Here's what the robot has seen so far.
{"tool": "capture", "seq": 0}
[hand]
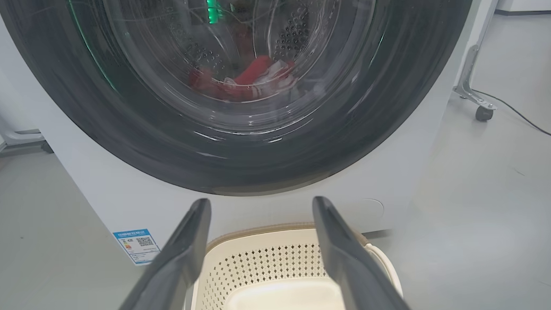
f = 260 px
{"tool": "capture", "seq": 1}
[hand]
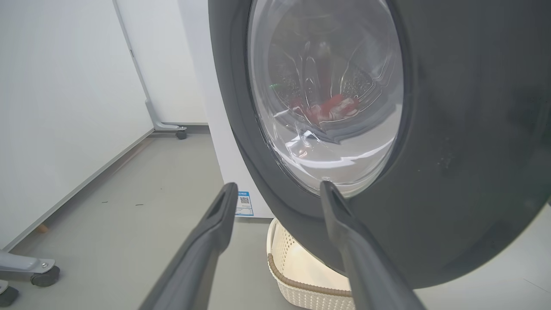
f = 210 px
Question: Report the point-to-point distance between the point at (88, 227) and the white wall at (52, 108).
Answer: 0.410 m

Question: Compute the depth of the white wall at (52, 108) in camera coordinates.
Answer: 0.651 m

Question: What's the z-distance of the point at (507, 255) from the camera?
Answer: 0.511 m

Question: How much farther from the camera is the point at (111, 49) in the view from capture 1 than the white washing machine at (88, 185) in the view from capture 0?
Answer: 0.490 m

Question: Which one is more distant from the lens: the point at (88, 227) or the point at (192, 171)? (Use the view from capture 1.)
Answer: the point at (192, 171)

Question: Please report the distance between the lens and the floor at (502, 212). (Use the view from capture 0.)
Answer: 0.611 m

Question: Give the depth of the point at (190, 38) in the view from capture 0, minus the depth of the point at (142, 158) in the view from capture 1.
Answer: -0.693 m

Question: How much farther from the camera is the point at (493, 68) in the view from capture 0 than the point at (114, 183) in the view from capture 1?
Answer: 0.500 m

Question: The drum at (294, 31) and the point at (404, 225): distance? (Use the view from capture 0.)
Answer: 0.467 m

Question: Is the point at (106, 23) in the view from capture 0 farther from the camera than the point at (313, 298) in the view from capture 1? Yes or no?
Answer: no

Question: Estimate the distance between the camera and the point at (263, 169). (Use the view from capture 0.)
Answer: 0.347 m

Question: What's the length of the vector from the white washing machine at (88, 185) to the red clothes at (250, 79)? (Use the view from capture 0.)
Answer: 0.290 m

